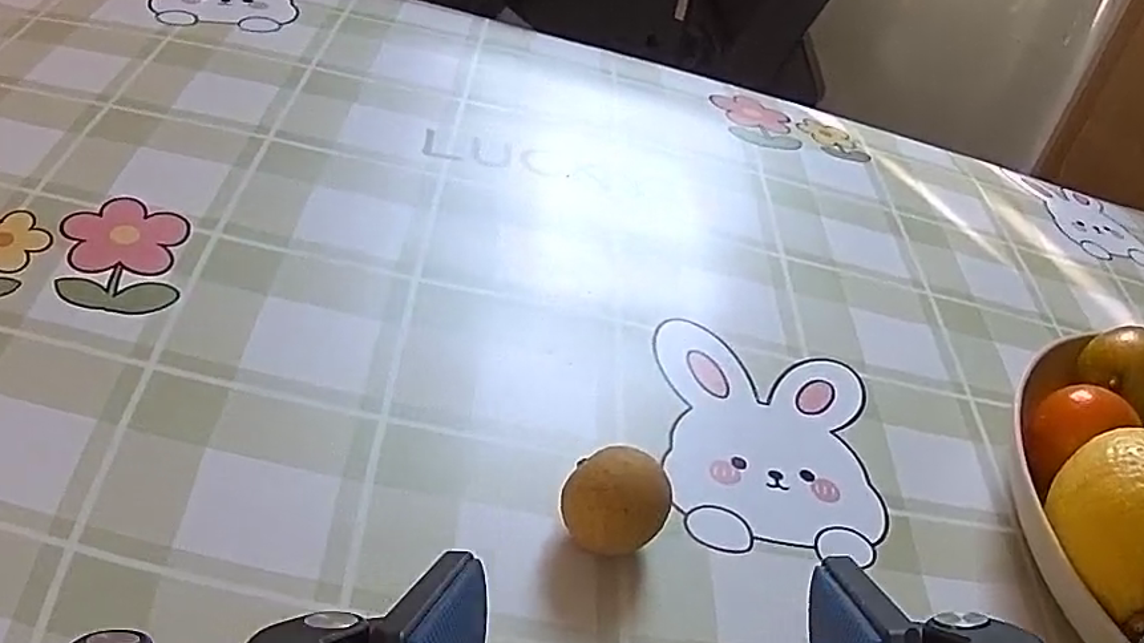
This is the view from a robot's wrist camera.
As the frame is displayed, does the small tan fruit near (615, 496) sit down or up from the green checked cloth near (136, 286)? Return JSON.
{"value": "down"}
To place the small tan fruit near (615, 496) at the green checked cloth near (136, 286), which direction across the image would it travel, left or right? Return JSON.
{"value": "left"}
Quick check: is the small tan fruit near (615, 496) too wide for fingers that open to 0.04 m? Return JSON.
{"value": false}
